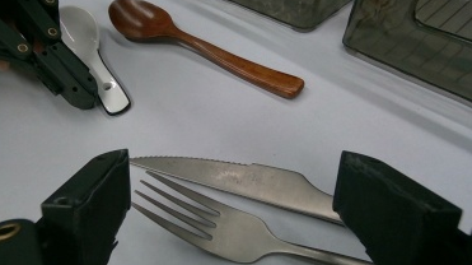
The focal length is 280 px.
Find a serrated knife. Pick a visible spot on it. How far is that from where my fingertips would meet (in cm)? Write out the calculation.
Where the fingertips would meet: at (226, 160), depth ≈ 11.2 cm
Serrated knife: at (253, 181), depth ≈ 14.0 cm
Forward = object depth − fingertip depth = 14.0 − 11.2 = 2.8 cm
Right of the fingertips ≈ 1.6 cm
Down from the fingertips ≈ 1.2 cm
Total distance = √(forward² + right² + down²) = √(2.8² + 1.6² + 1.2²) = 3.4 cm
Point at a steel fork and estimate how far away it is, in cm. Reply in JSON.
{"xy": [234, 228], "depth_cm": 12.7}
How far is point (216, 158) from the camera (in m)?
0.152
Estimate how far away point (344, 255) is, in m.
0.113
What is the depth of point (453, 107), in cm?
15.0
